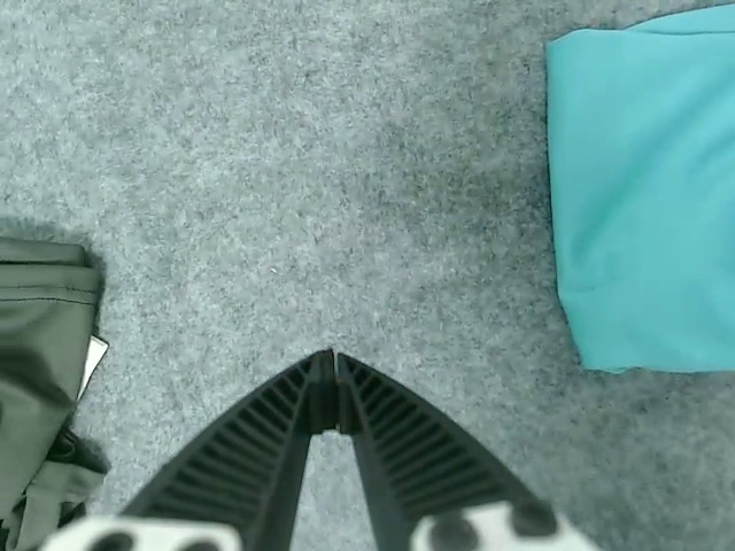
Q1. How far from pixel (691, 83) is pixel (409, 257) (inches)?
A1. ~5.7 inches

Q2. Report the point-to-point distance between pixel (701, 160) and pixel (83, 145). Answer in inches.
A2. ~11.8 inches

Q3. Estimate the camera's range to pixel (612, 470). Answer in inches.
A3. ~9.4 inches

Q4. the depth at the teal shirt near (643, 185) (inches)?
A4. ~8.9 inches

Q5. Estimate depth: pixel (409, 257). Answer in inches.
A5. ~10.0 inches

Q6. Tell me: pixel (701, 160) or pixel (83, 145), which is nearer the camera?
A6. pixel (701, 160)

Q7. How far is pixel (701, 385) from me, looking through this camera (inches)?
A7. ~9.3 inches

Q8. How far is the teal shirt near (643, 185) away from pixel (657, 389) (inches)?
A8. ~3.7 inches

